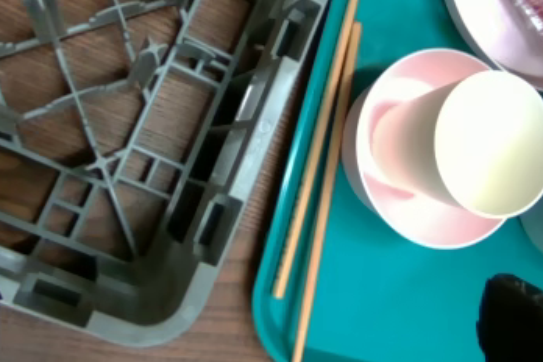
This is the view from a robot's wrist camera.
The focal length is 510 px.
* **planar end effector move to the teal tray seen at (x=392, y=344):** 10.1 cm to the right, 21.2 cm down
* **the teal tray seen at (x=392, y=344) approach-axis distance ahead of gripper:** 16.3 cm
* **lateral correction for the small cup seen at (x=465, y=141):** Right
* **gripper advance to level with the small cup seen at (x=465, y=141):** 15.9 cm
